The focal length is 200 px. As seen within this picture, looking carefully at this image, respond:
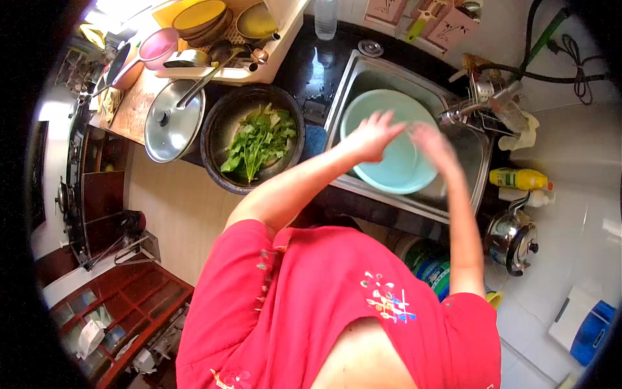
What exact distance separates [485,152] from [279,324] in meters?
0.82

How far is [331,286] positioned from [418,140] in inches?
13.66

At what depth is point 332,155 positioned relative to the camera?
308 mm

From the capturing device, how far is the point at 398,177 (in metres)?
0.66

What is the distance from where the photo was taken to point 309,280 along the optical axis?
8.72 inches

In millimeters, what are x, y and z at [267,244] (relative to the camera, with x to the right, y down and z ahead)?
(-78, 54, 222)

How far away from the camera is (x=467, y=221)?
0.32 metres

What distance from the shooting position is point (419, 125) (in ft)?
1.29

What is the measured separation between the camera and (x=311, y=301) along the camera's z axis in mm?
192

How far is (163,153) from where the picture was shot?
40.6 cm

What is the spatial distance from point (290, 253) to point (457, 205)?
0.31 meters

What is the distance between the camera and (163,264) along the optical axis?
1.47 metres

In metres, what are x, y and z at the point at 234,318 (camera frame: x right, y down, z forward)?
(-0.091, 0.111, 0.143)

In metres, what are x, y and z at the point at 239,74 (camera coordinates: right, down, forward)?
(-0.216, -0.284, 0.353)

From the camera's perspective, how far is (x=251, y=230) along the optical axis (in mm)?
216

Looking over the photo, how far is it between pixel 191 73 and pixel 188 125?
0.714ft
